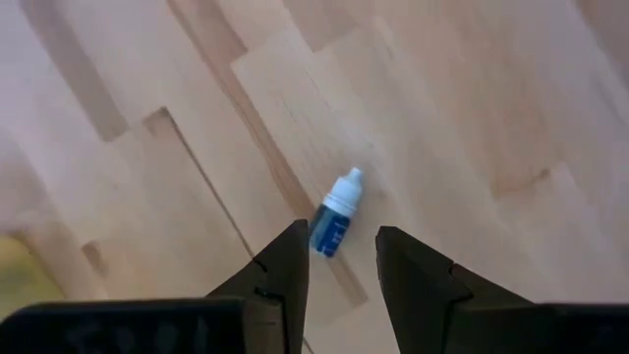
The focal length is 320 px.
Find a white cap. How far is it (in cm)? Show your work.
Pixel: (341, 200)
Opposite edges: (336, 211), (359, 169)
Size in the image = sqrt((359 - 336)^2 + (211 - 169)^2) = 48 px
True size ≈ 2.5 cm
Depth = focal length * true size / size in the image = 320 * 2.5 / 48 = 16.7 cm
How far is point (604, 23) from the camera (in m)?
0.170
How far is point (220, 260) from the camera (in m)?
0.183
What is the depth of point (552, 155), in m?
0.173
